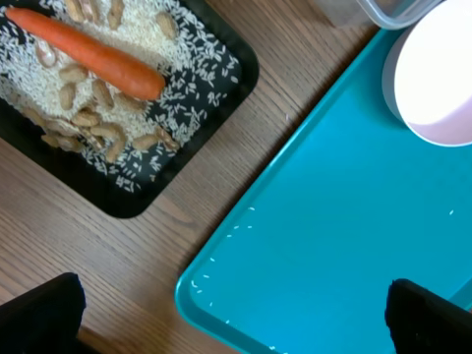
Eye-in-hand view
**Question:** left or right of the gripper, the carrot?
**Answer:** left

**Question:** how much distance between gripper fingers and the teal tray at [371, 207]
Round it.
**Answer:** around 28 cm

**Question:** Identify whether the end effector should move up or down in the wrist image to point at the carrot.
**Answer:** up

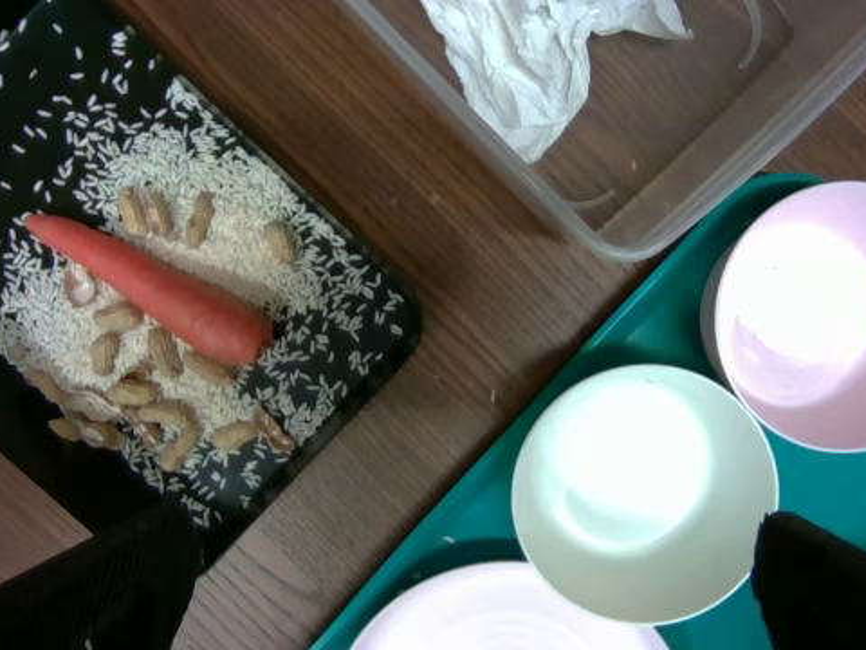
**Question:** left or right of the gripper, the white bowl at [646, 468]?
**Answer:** right

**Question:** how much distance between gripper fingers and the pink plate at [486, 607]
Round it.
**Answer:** around 24 cm

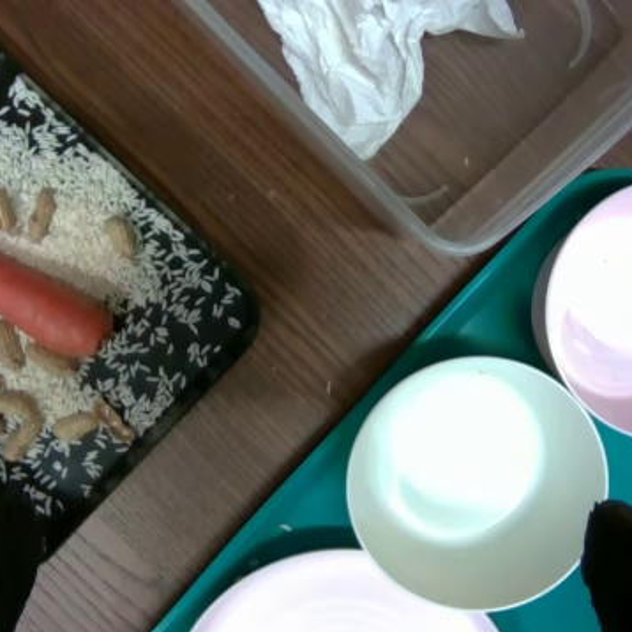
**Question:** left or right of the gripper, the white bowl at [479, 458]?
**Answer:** right

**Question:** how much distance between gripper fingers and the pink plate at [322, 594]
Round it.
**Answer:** around 24 cm

